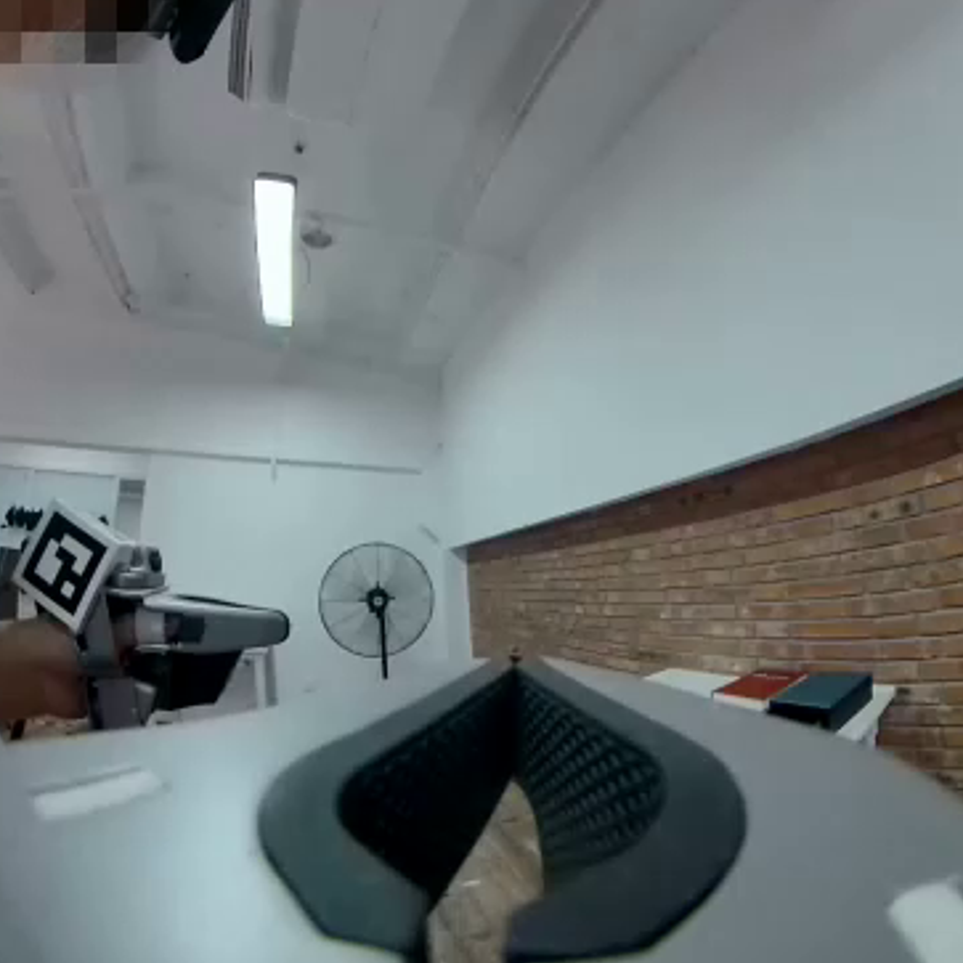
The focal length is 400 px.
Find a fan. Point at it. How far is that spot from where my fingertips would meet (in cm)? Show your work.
Where the fingertips would meet: pixel (495, 654), depth ≈ 10.7 cm
Fan: pixel (372, 600), depth ≈ 271.0 cm
Ahead = object depth − fingertip depth = 271.0 − 10.7 = 260.3 cm
Right of the fingertips ≈ -105.6 cm
Down from the fingertips ≈ 92.0 cm
Straight-line distance = √(ahead² + right² + down²) = √(260.3² + (-105.6)² + 92.0²) = 295.6 cm
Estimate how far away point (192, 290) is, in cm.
262.0
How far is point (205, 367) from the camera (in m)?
2.951
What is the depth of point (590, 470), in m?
1.745
